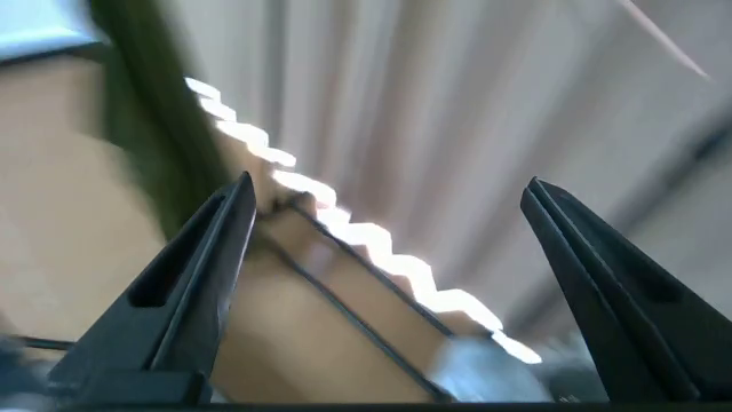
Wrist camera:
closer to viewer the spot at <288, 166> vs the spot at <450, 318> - The spot at <450, 318>.
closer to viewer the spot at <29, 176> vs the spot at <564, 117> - The spot at <564, 117>.
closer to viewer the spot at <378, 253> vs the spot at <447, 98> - The spot at <447, 98>.
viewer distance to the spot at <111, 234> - 1117 mm.
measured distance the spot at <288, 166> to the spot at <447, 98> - 724 mm.
